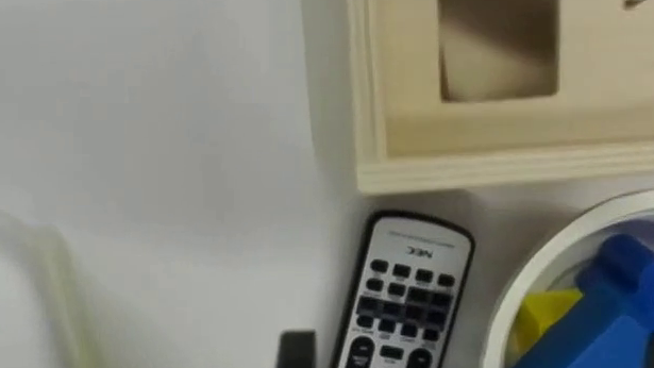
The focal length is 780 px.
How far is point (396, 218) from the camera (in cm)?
33.9
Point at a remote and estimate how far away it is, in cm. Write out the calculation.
Location: (416, 248)
Endpoints: (341, 333), (442, 360)
Span in pixels = √((442 − 341)² + (360 − 333)²) = 105 px
Actual span ≈ 4.9 cm
Distance = focal length × actual span ÷ span in pixels = 780 × 4.9 ÷ 105 = 36.4 cm
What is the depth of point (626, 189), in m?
0.367
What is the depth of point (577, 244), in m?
0.361
